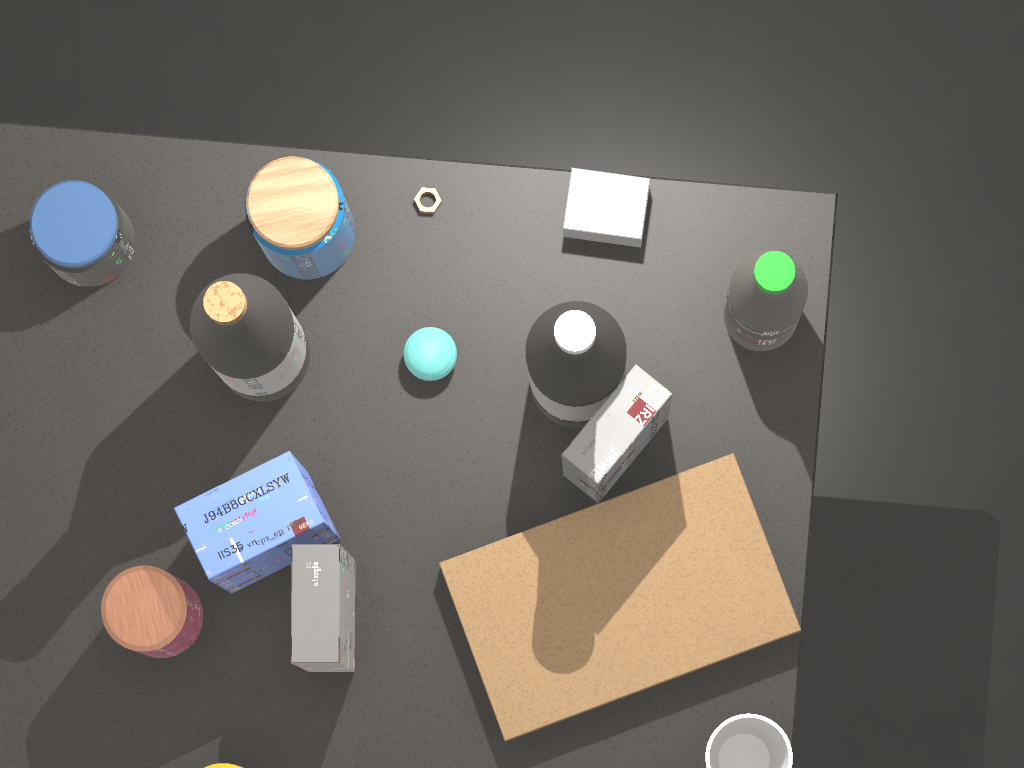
Measured from the camera, the jar seen at column 82, row 233 is 279 centimeters away.
In this image, the depth of the surface at column 977, row 105 is roughly 372 centimeters.
In camera coordinates, the box seen at column 606, row 207 has a depth of 284 centimeters.
The distance from the camera to the bottle seen at column 765, row 300 is 269 centimeters.
